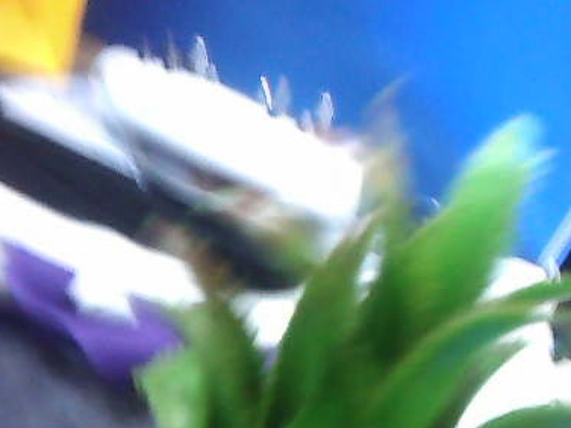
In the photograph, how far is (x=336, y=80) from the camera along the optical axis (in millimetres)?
537

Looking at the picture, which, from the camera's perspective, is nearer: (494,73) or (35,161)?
(35,161)

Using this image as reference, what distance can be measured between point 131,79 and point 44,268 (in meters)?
0.15

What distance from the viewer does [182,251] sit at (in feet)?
1.22

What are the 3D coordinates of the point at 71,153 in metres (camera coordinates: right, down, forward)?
(-0.112, -0.032, 0.385)

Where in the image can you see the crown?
(385, 390)

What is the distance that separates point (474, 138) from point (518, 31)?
0.08m

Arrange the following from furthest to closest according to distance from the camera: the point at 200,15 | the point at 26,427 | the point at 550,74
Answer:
the point at 200,15
the point at 550,74
the point at 26,427

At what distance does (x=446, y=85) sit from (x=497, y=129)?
5.0 centimetres

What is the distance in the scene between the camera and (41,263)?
299mm

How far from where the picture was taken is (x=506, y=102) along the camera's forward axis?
0.49m

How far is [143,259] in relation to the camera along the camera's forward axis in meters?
0.35

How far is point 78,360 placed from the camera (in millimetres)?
311

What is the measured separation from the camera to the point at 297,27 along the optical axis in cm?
53.2

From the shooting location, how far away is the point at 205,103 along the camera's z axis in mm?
391

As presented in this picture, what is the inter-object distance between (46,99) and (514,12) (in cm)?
30.7

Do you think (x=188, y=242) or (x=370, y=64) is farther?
(x=370, y=64)

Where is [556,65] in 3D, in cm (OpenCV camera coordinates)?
(18.8, -10.4, 46.8)
